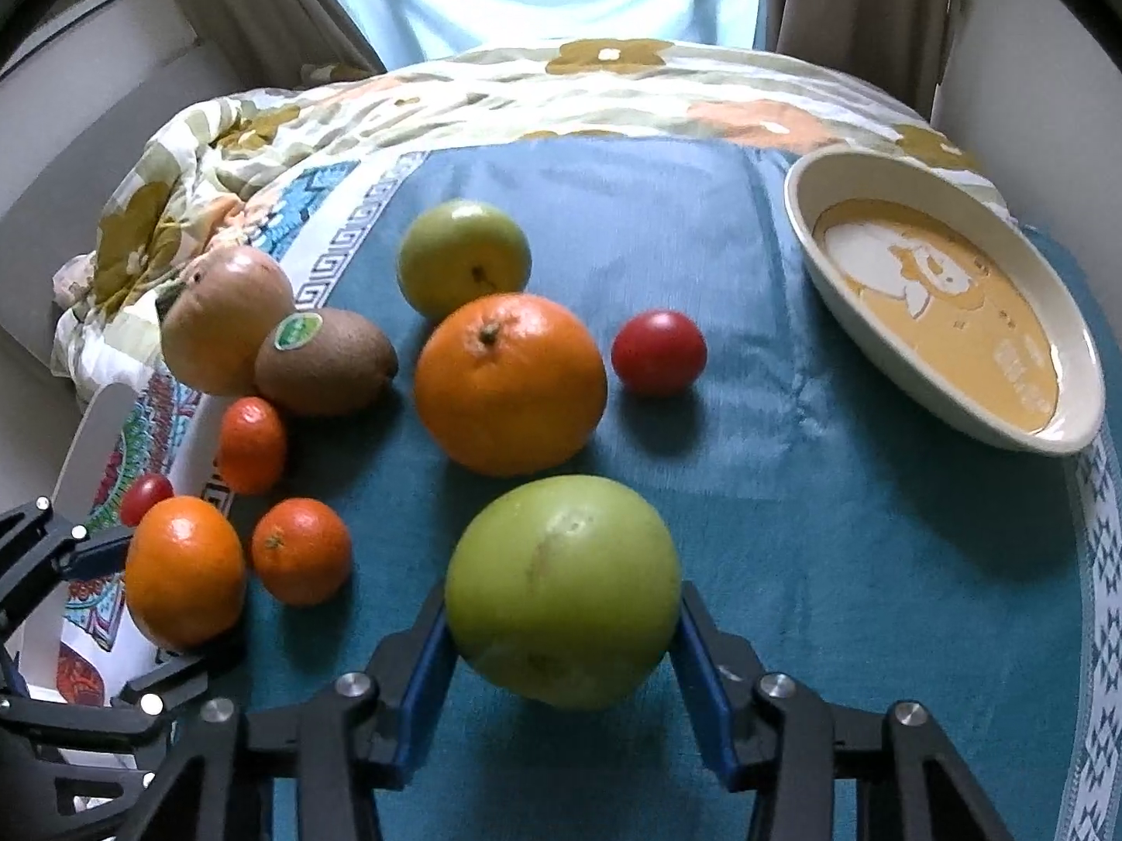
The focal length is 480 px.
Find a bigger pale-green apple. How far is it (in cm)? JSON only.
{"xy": [566, 574], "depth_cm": 8.5}
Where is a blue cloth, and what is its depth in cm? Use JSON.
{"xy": [889, 557], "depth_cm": 13.3}
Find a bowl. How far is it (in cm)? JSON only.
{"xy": [824, 180], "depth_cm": 18.8}
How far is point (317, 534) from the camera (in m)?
0.137
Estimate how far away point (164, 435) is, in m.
0.199
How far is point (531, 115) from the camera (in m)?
0.650
